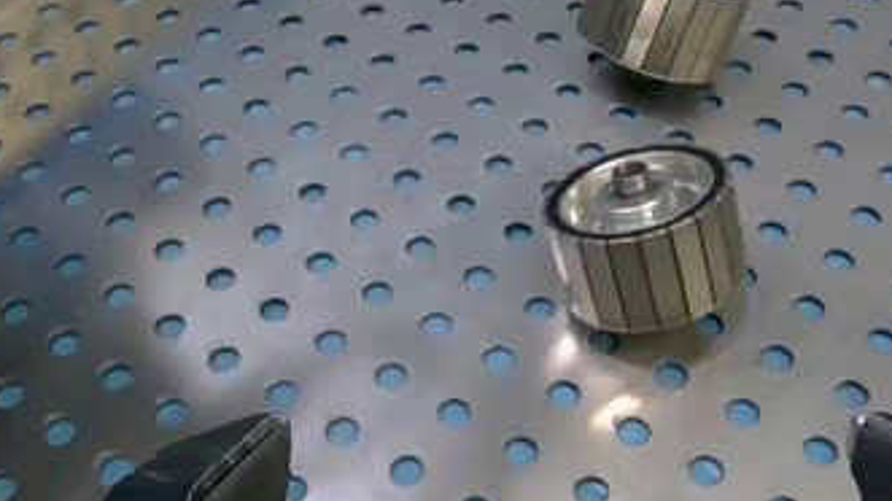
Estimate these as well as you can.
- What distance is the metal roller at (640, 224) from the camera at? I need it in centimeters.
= 20.1
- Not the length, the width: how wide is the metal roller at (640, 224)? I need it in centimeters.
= 3.5
